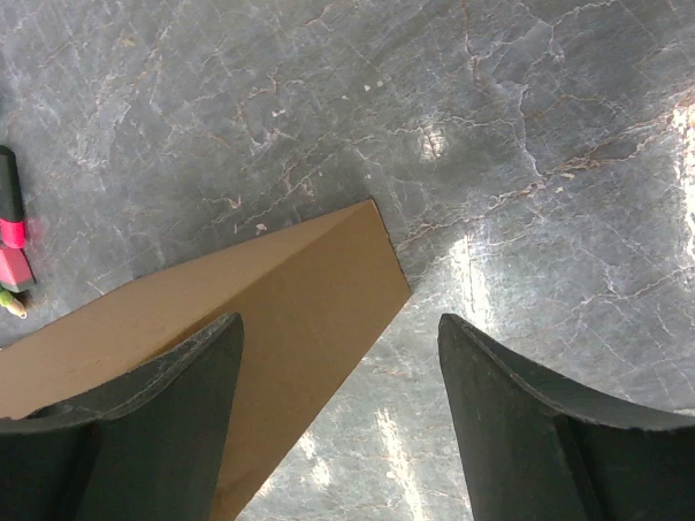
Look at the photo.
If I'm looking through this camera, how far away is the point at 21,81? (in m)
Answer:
0.362 m.
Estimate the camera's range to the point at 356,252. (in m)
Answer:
0.223 m.
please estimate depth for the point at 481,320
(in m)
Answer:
0.242 m.
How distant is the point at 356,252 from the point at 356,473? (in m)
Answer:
0.212 m.
